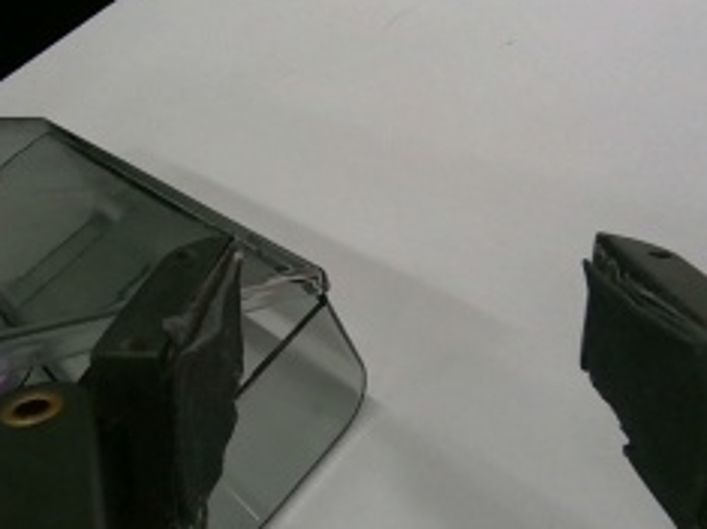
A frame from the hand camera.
Query: What is the depth value of pixel (681, 46)? No need to be exact. Don't use digits.
Result: Twenty-four centimetres.
Query: Who's farther from the camera here, pixel (320, 518) or pixel (639, 70)?
Result: Pixel (639, 70).
Query: Can you measure pixel (639, 70) to pixel (371, 136)? No need to be exact. Don't use digits.
Result: Eleven centimetres.
Query: How far from the camera would you say pixel (591, 28) is? No need to be exact. Don't use digits.
Result: Twenty-seven centimetres.
Query: quick q: pixel (413, 353) farther from cam than pixel (130, 374)?
Result: Yes.
